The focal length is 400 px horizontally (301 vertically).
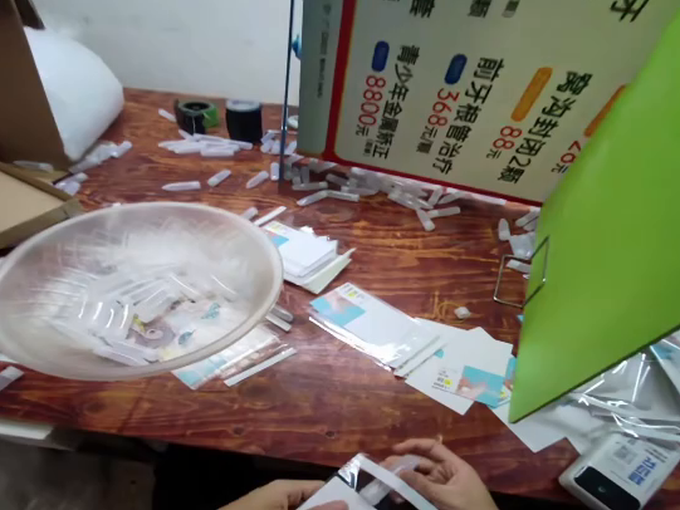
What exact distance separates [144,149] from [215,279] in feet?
1.949

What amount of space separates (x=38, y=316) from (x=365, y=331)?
43.6 centimetres

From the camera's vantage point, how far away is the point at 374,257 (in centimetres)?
70.8

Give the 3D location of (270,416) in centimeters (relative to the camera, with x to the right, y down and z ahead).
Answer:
(-8.0, 24.7, 42.3)

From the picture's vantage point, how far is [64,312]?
0.501m

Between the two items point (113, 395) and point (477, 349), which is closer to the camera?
point (113, 395)

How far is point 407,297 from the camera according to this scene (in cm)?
63.0

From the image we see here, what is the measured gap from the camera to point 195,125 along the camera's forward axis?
1029 mm

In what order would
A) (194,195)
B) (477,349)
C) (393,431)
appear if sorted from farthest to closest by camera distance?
(194,195)
(477,349)
(393,431)

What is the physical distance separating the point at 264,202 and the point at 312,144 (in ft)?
0.718

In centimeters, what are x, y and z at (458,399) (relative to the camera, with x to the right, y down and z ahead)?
(15.1, 24.1, 47.8)

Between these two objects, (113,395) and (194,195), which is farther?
(194,195)

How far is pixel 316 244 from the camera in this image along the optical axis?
27.64 inches

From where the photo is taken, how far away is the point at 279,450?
0.389 meters

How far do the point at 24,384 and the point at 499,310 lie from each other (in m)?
0.671

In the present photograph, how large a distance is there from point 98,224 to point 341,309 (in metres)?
0.379

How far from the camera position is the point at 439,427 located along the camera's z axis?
44.0 cm

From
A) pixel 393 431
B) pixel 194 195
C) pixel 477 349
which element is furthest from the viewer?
pixel 194 195

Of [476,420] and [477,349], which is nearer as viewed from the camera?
[476,420]

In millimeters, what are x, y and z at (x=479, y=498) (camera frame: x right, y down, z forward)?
(128, 290, 320)

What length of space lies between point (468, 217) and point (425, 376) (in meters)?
0.487

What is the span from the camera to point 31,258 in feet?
1.605

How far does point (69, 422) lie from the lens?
1.292 ft
